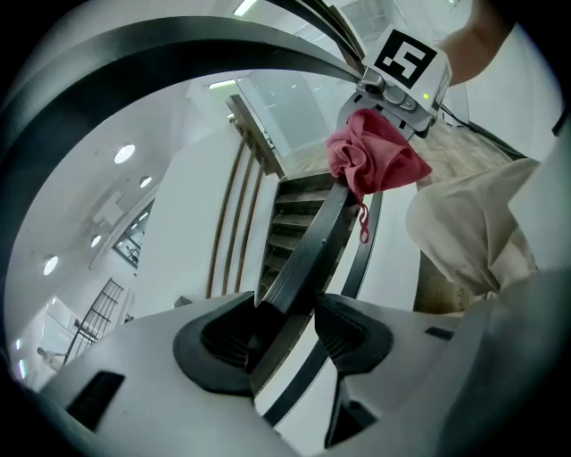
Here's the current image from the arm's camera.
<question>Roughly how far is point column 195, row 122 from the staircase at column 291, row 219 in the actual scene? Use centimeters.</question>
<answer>301.5 centimeters.</answer>
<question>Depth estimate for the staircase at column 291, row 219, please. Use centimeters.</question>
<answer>155.5 centimeters.</answer>
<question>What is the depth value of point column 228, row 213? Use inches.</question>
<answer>60.0 inches.</answer>
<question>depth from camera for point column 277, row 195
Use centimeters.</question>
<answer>182.0 centimeters.</answer>
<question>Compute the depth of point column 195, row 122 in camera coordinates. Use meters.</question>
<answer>2.119 meters.</answer>
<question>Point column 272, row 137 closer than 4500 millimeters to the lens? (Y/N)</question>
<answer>Y.</answer>
